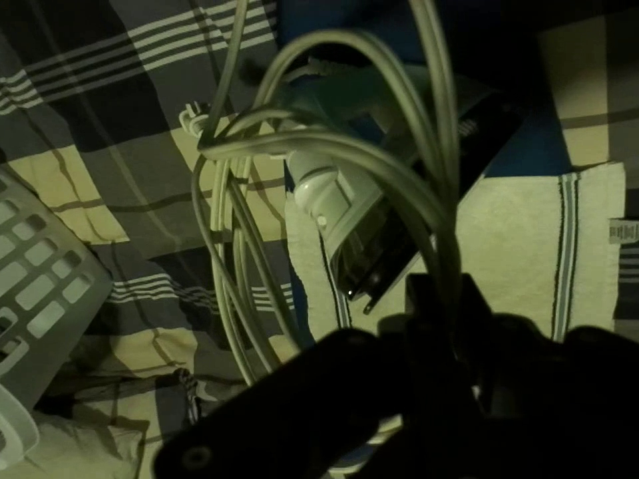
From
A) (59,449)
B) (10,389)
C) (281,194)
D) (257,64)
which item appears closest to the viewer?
(257,64)

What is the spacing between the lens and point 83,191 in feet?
2.153

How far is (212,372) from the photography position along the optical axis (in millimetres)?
744

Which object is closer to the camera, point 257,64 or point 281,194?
point 257,64

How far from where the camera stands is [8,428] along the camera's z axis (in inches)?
22.03

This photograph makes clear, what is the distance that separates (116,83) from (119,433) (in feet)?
1.883

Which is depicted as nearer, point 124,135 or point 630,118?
point 630,118

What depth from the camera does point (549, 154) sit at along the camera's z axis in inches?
15.11

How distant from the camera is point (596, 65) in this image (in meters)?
0.352

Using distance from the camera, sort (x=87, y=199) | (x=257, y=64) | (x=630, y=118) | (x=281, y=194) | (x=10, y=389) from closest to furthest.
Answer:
(x=630, y=118) < (x=257, y=64) < (x=281, y=194) < (x=10, y=389) < (x=87, y=199)

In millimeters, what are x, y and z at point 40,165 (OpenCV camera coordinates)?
(-355, -95, 654)

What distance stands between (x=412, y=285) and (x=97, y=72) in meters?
0.473

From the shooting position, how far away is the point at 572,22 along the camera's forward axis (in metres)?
0.344

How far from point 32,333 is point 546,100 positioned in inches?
24.76

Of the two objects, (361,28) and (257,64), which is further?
(257,64)

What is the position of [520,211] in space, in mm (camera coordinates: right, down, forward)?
(170, -23, 403)

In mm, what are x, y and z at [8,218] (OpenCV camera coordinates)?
(-396, -27, 657)

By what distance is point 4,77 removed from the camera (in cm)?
56.8

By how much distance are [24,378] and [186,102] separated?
1.257 feet

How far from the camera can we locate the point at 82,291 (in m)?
0.704

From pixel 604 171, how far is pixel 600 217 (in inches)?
1.56

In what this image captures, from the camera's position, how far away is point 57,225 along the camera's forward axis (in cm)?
70.4

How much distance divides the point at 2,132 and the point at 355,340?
669 millimetres
